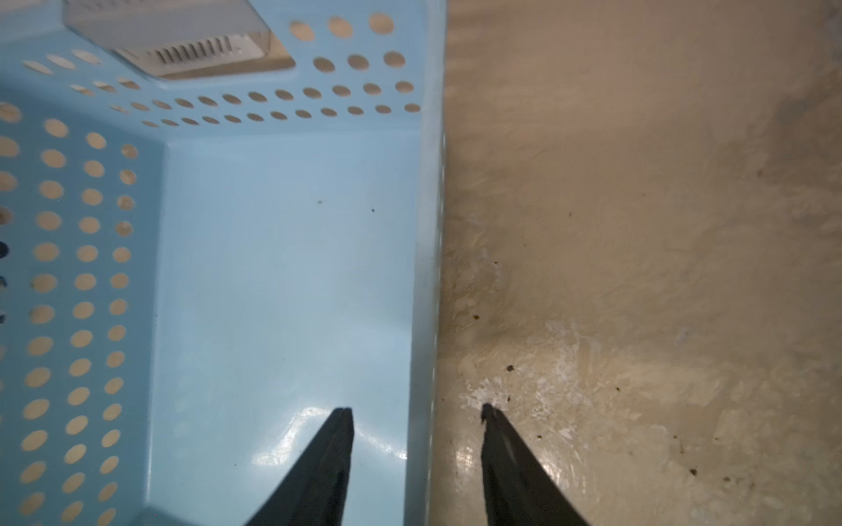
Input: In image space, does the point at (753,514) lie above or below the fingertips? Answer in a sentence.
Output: In the image, the point at (753,514) is below the fingertips.
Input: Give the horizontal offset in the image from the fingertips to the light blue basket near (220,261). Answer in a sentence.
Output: Relative to the jaws, the side-to-side position of the light blue basket is 13.0 cm left.
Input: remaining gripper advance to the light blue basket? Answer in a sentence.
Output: Along the gripper's pointing direction, the light blue basket lies ahead of the fingertips by 11.0 cm.
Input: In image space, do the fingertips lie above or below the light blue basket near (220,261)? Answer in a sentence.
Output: In the picture, the fingertips are below the light blue basket near (220,261).
